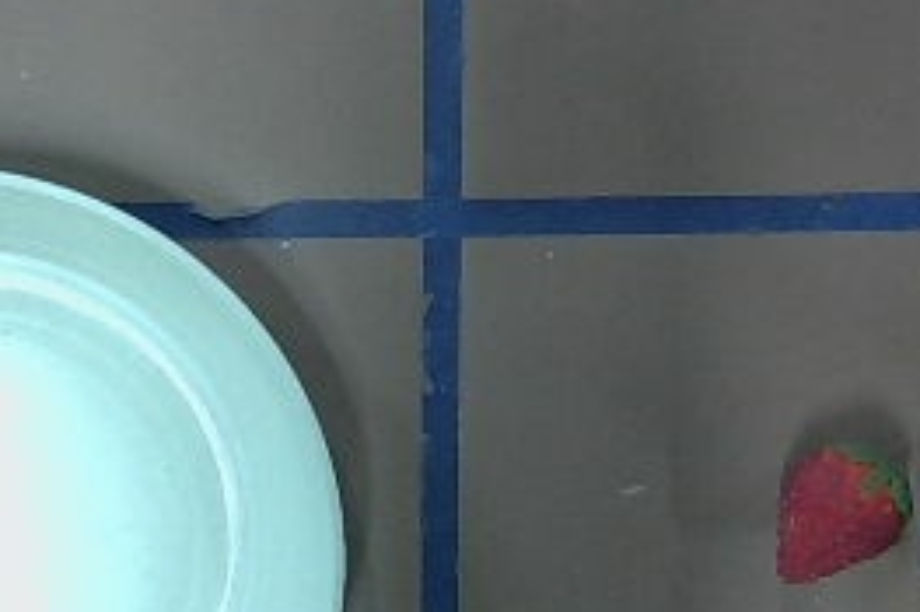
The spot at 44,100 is 0 centimeters above the table.
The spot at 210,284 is 2 centimeters above the table.
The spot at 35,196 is 2 centimeters above the table.
